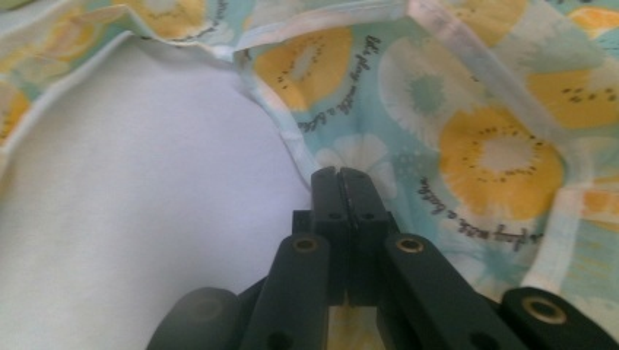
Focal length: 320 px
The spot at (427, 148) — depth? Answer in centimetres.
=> 9.6 cm
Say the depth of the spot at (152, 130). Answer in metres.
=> 0.138 m
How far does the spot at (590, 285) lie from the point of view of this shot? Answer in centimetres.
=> 7.8 cm
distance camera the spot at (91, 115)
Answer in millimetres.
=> 144 mm
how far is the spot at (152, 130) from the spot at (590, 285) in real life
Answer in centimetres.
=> 15.7 cm
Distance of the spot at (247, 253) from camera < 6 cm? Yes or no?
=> no
